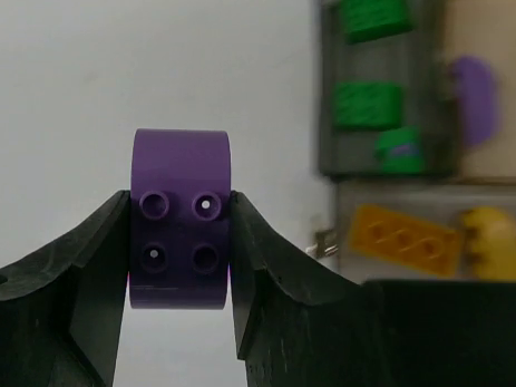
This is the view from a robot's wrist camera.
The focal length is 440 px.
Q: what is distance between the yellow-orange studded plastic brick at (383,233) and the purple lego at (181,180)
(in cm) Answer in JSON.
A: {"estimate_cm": 21}
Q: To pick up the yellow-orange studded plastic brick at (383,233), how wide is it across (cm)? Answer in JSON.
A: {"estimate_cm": 3}
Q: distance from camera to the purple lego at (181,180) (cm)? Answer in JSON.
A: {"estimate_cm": 14}
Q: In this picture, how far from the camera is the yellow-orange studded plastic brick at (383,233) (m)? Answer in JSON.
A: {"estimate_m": 0.29}
